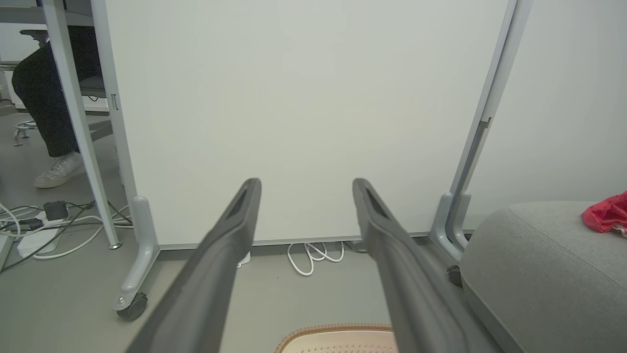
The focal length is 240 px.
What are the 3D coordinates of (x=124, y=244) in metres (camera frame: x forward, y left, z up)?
(0.812, 0.645, -0.231)

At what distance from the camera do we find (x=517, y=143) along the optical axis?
2.564 ft

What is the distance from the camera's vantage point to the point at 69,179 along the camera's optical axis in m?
1.162

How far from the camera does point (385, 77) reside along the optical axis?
62.1 centimetres

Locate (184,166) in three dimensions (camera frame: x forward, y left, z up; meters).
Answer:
(0.627, 0.338, 0.027)

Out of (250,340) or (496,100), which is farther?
(496,100)

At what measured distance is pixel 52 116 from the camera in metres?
1.046

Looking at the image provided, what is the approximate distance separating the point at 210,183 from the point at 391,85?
0.553m

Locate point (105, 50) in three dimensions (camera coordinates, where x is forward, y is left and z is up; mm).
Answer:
(491, 446, 270)

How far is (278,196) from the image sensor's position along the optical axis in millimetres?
712

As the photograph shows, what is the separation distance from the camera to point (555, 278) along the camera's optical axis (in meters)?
0.422

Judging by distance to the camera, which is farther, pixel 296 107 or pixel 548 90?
pixel 548 90

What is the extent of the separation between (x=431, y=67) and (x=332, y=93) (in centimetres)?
27.6

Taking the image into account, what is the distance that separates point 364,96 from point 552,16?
1.904 feet

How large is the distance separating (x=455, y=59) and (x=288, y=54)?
1.466 feet

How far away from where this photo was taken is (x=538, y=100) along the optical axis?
2.374 ft

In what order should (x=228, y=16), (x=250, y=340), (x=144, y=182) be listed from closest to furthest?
1. (x=228, y=16)
2. (x=250, y=340)
3. (x=144, y=182)

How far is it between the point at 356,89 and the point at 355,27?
5.64 inches

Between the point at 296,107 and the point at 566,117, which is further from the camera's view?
the point at 566,117

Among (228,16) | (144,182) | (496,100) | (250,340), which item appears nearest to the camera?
(228,16)

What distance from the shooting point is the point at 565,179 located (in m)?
0.886

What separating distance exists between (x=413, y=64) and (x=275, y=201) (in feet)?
1.754

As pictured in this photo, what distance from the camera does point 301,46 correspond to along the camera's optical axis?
558mm
